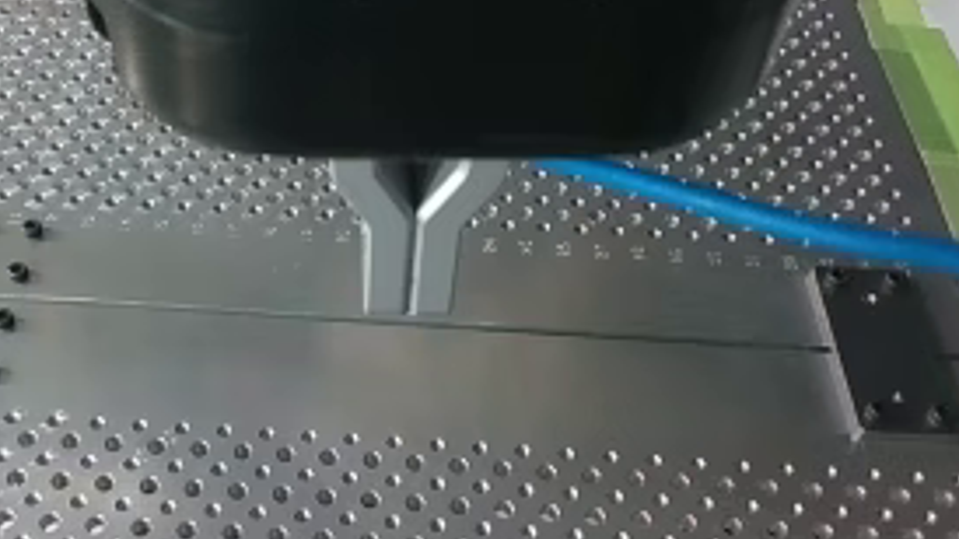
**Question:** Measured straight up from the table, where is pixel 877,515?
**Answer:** 0.0 inches

